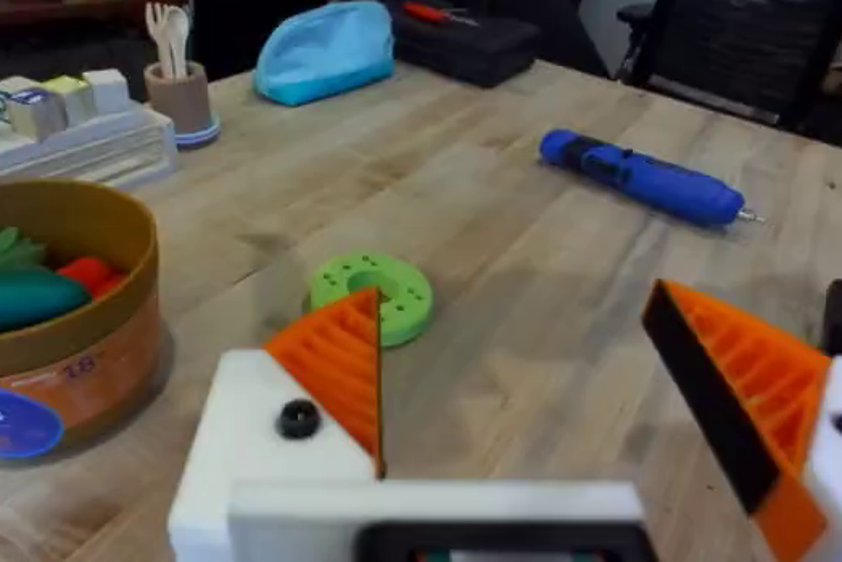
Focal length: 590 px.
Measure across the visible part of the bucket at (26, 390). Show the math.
Physical size ≈ 15.3 cm
Opposite edges: (4, 183), (16, 457)
Size in the image = √((16 - 4)² + (457 - 183)²) = 274 px
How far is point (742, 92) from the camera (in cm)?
150.2
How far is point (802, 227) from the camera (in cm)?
60.0
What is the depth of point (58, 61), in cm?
286.0
